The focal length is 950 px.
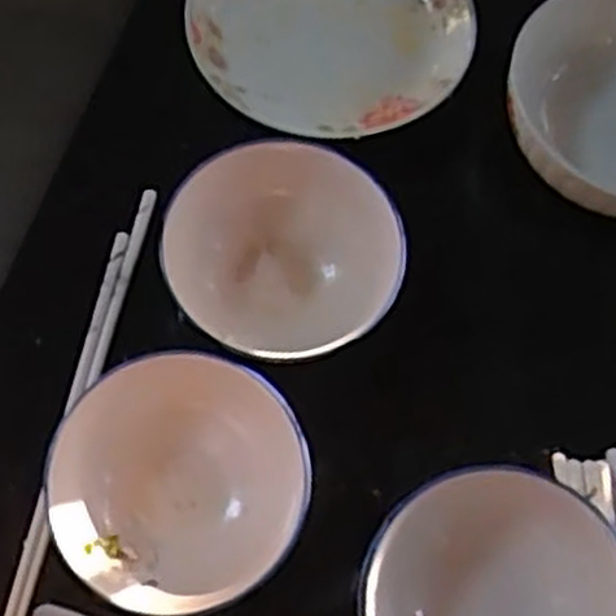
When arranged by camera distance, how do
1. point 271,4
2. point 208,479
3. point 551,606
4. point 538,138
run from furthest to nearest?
1. point 271,4
2. point 538,138
3. point 208,479
4. point 551,606

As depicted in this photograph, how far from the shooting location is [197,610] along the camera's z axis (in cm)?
43.7

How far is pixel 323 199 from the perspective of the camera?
528mm

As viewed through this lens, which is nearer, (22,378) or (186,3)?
(22,378)

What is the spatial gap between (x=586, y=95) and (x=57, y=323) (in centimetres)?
34.9

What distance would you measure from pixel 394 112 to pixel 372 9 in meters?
0.089

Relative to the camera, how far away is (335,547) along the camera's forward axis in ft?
1.694

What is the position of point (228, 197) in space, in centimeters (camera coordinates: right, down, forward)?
(-4.5, -6.2, 52.9)

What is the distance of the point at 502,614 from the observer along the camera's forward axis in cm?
44.8

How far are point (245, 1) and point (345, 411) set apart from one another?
0.294 meters

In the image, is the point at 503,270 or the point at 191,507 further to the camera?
the point at 503,270

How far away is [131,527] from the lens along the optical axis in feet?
1.600

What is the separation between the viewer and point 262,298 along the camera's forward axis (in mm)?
537

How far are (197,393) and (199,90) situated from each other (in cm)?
19.8

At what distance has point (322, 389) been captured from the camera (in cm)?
67.9

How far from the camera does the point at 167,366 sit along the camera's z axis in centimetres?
48.0

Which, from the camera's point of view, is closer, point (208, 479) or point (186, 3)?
point (208, 479)

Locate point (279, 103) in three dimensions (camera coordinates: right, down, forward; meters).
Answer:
(-0.018, -0.127, 0.580)

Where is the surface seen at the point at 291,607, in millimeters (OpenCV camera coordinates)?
(-9, 155, 504)

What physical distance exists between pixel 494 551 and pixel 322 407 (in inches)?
9.64

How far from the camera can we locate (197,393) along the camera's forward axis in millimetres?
485

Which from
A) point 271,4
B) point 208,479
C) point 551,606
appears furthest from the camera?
point 271,4

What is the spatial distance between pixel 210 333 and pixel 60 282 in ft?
0.385
